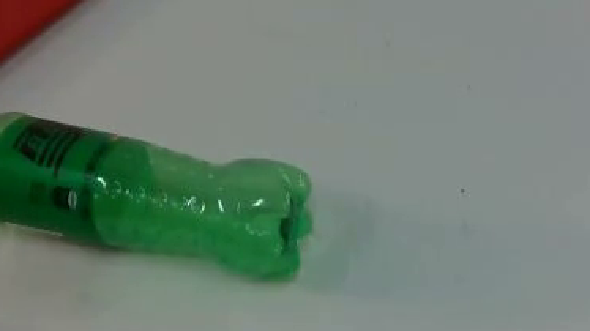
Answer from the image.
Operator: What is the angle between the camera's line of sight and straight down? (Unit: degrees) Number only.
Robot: 46
